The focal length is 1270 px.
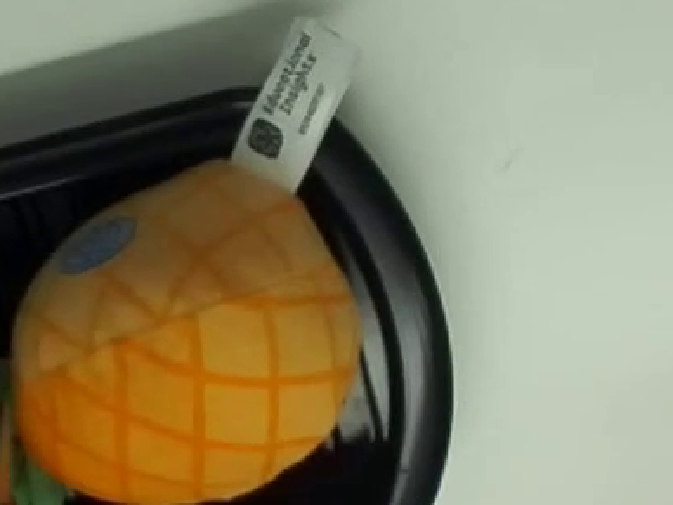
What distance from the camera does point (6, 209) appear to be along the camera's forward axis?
1.177ft

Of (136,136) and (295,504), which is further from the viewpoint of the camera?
(295,504)

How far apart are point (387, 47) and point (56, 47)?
9.4cm

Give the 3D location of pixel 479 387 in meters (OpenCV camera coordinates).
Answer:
(0.043, 0.042, 0.407)

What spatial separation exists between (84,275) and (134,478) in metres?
0.055

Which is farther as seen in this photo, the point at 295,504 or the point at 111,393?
the point at 295,504

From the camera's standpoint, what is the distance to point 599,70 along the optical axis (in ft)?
1.218

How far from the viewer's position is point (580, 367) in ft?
1.328

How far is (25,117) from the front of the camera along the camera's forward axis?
36.9 cm

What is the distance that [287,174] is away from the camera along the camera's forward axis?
34.4 centimetres

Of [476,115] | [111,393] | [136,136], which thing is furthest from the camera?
[476,115]

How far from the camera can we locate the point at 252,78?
1.205 ft

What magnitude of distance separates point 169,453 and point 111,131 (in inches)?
3.68

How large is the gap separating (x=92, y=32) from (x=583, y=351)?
0.575ft

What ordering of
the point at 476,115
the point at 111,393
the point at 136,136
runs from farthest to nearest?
1. the point at 476,115
2. the point at 136,136
3. the point at 111,393

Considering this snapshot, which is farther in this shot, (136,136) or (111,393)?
(136,136)

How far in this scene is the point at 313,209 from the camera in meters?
0.357

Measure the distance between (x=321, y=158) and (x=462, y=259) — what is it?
0.063 meters

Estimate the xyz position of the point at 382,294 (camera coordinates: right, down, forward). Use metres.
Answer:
(0.012, 0.012, 0.363)

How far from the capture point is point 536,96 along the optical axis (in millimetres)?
373

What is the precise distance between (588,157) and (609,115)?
13 millimetres

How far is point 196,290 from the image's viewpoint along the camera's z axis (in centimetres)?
30.4

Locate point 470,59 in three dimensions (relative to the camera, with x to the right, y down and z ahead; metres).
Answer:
(0.036, -0.054, 0.368)
